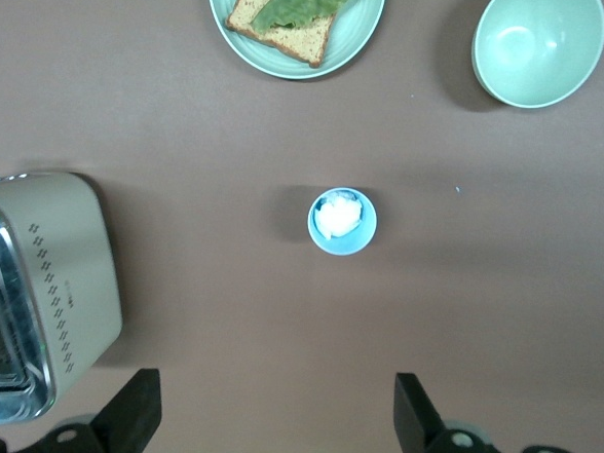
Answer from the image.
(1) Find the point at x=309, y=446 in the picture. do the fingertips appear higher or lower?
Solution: higher
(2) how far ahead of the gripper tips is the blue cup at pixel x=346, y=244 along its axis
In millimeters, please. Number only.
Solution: 317
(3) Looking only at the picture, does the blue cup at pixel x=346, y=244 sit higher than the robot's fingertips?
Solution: yes
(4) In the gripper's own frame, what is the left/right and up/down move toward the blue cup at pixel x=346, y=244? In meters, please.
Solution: right 0.062, up 0.033
